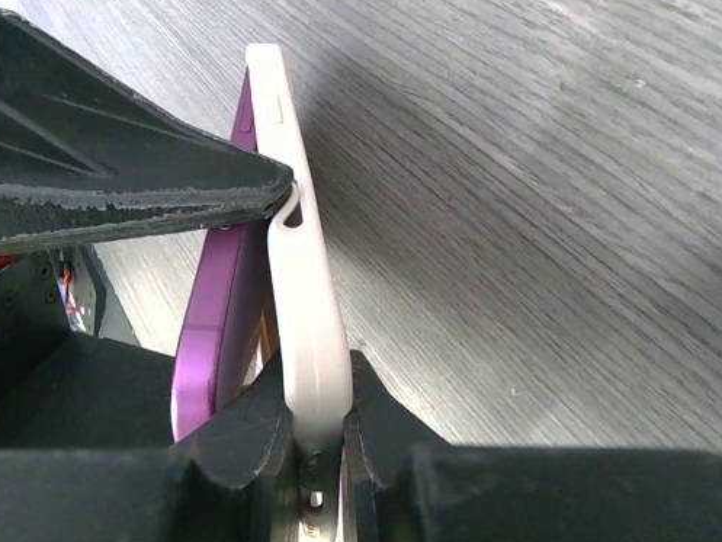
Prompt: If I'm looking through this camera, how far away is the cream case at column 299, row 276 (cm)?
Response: Its depth is about 10.9cm.

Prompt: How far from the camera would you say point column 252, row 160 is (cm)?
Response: It's about 12.6cm away.

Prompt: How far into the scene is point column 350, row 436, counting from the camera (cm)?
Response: It's 8.6cm away.

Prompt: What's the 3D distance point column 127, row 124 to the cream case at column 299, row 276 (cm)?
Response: It's about 5.8cm.

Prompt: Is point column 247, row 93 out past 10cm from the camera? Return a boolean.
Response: true

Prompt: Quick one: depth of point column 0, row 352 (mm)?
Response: Estimated at 160mm.

